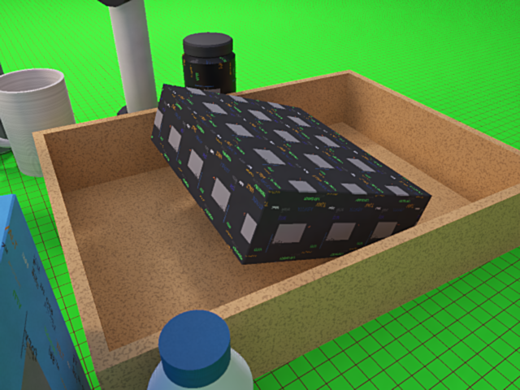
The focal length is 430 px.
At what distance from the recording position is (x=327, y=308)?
29.5 cm

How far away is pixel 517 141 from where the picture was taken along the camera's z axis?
1.912 ft

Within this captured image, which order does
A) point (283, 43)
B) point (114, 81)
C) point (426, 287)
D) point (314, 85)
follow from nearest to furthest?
point (426, 287) < point (314, 85) < point (114, 81) < point (283, 43)

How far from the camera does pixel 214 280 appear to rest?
1.204ft

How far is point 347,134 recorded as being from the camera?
1.936 feet

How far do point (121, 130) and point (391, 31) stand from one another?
2.652 feet

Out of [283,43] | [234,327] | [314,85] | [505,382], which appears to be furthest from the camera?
[283,43]

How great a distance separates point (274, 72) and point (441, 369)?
0.613 metres

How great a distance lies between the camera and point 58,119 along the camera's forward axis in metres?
0.481

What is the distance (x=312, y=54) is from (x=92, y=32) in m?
0.527

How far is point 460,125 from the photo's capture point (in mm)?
452

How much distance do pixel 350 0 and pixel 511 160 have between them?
1087 mm

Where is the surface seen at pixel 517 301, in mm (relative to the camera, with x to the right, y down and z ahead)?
(211, 87, 355)

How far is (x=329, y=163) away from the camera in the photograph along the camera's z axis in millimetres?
362

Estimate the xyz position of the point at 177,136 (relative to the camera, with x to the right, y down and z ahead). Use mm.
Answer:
(-75, -54, 393)

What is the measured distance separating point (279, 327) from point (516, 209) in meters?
0.232

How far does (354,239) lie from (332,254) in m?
0.022

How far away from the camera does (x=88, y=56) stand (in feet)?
2.844

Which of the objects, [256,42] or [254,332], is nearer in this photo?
[254,332]

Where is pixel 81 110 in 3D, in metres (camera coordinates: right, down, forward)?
(-0.271, -0.129, 0.656)

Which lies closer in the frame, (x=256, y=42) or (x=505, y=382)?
(x=505, y=382)

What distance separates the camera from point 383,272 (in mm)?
308

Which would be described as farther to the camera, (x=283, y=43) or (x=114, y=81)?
(x=283, y=43)
